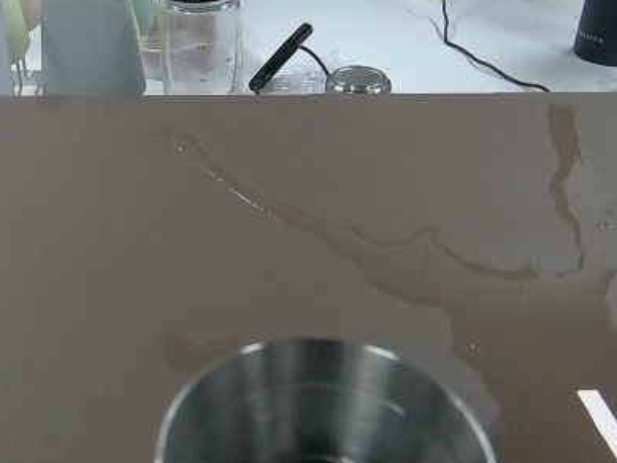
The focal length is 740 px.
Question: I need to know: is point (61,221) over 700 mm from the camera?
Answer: no

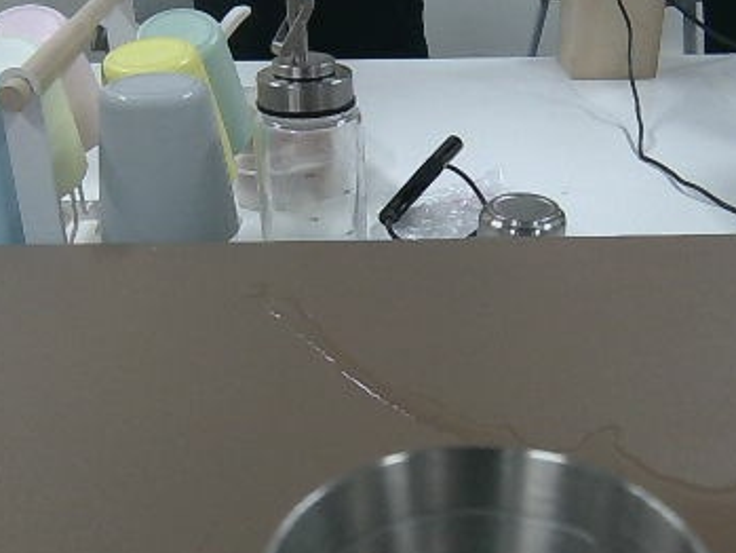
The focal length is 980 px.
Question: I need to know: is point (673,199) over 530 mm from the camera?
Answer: yes

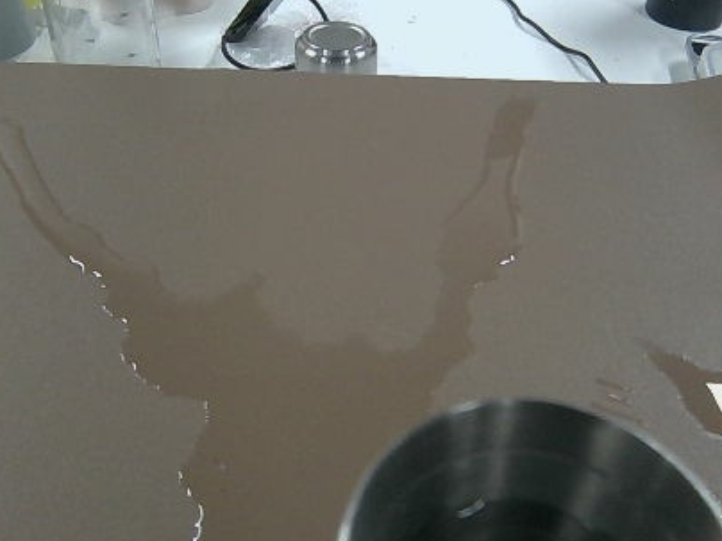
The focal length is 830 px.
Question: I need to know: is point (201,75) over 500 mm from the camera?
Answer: no

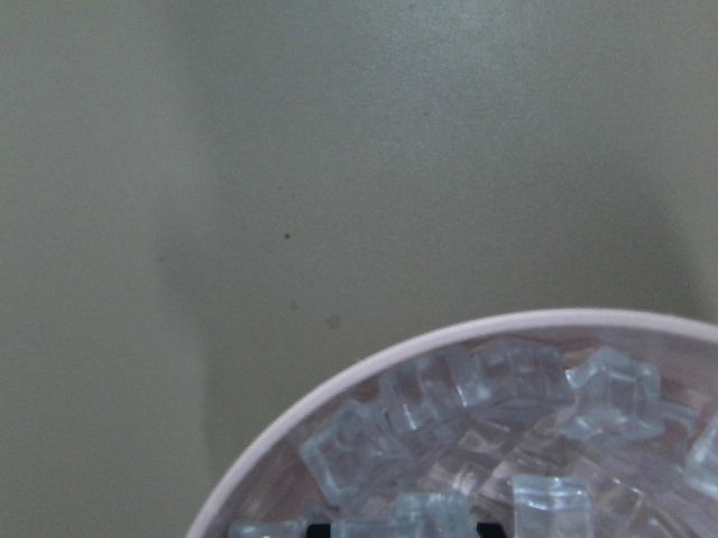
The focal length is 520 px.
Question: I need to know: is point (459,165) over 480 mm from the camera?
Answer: no

